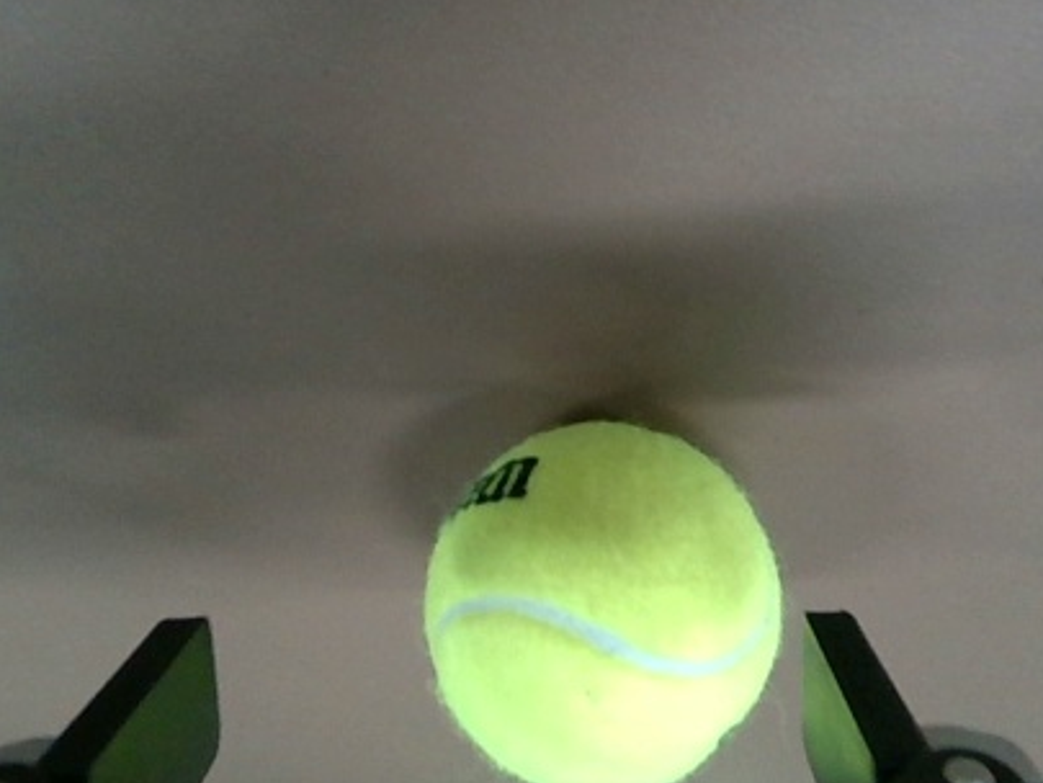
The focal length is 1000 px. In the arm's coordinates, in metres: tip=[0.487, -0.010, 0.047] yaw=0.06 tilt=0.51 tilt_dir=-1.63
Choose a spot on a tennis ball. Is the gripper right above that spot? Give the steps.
Tennis ball: at (601, 578)
Where the gripper would land: (511, 616)
Error right in the image ≈ 0.014 m
Error up in the image ≈ 0.005 m
Image right, in the arm's axes = (cos(yaw), sin(yaw)) = (cos(0.06), sin(0.06)) = (0.998, 0.060)
Image up, in the arm's axes = (-sin(yaw), cos(yaw)) = (-0.060, 0.998)
Move = error right × image right + error up × image up = 0.014 × (0.998, 0.060) + 0.005 × (-0.060, 0.998) = (0.014, 0.006) m
New position = tip + move = (0.487, -0.010) + (0.014, 0.006) = (0.501, -0.004) m
Length of the move = √(0.014² + 0.006²) = 0.015 m
Lined up (within 0.02 m)? 0.015 < 0.02, so yes
